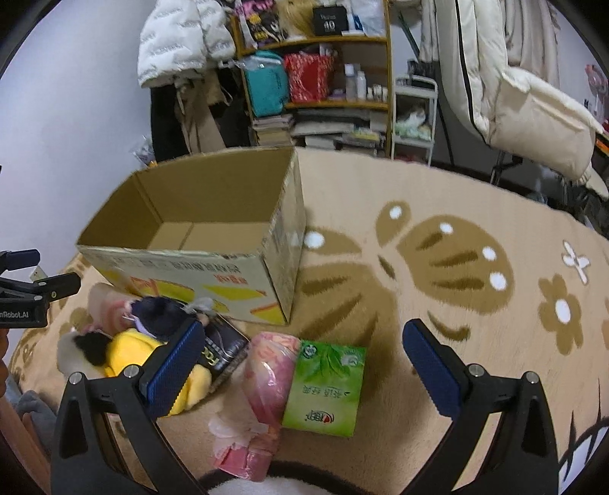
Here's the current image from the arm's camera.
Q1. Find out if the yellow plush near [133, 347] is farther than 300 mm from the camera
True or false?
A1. false

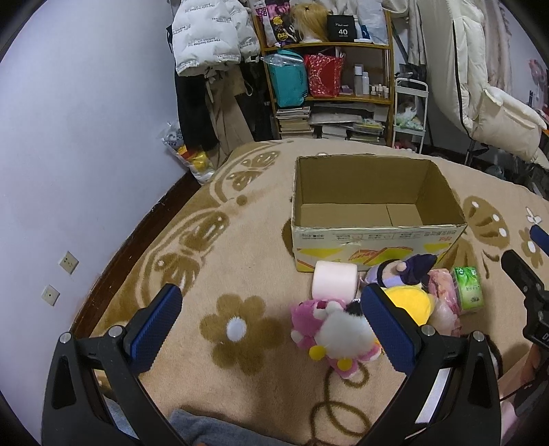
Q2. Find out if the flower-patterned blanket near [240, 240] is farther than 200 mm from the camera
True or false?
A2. true

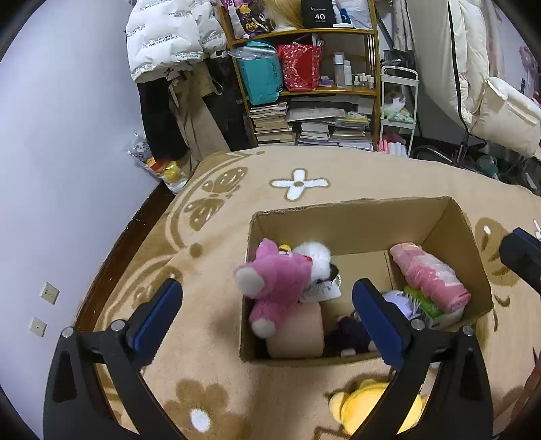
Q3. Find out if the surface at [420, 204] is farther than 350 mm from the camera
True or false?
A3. false

